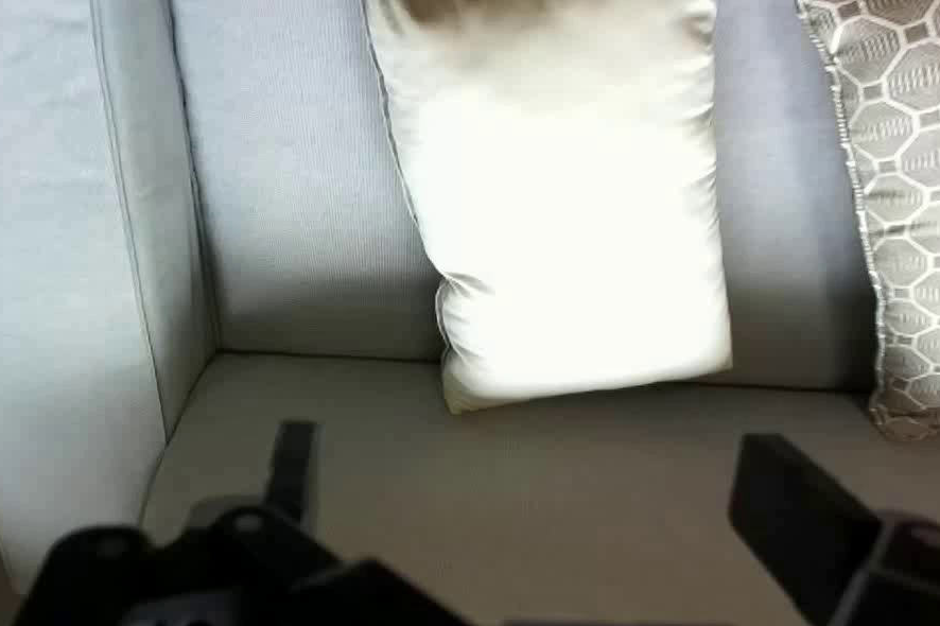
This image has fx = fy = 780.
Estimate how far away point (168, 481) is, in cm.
74.8
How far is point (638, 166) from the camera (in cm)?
61.0
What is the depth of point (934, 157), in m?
0.582
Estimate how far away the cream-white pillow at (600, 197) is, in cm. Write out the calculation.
Actual size ~ 24.5 cm
Endpoints: (411, 206), (714, 192)
Size in the image = sqrt((714 - 411)**2 + (206 - 192)**2) = 303 px
Depth = focal length * actual size / size in the image = 780 * 24.5 / 303 = 63.1 cm
